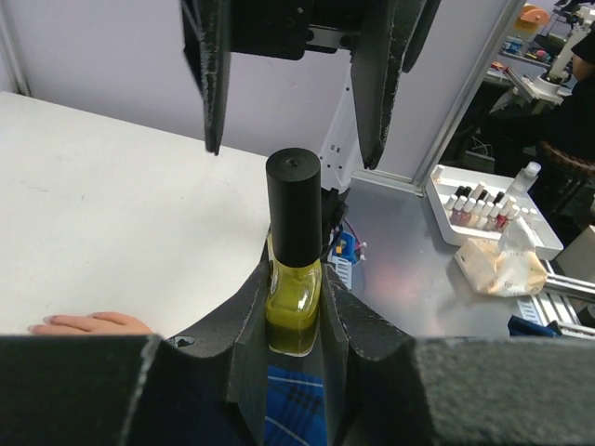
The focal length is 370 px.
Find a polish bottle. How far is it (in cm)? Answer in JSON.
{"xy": [457, 211], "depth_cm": 81.2}
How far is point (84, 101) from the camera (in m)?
0.89
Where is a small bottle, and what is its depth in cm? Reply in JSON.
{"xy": [525, 177], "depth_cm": 88.7}
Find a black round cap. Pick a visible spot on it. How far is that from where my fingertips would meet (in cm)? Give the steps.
Where the fingertips would meet: pixel (295, 270), depth ≈ 14.9 cm
Black round cap: pixel (292, 167), depth ≈ 9.6 cm
Ahead = object depth - fingertip depth = 9.6 - 14.9 = -5.3 cm
Right of the fingertips ≈ 0.0 cm
Down from the fingertips ≈ -3.3 cm
Straight-line distance = √(ahead² + right² + down²) = √((-5.3)² + 0.0² + (-3.3)²) = 6.2 cm
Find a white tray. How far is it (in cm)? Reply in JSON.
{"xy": [548, 245], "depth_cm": 79.5}
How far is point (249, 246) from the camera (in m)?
0.67
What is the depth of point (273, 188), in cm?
9.7
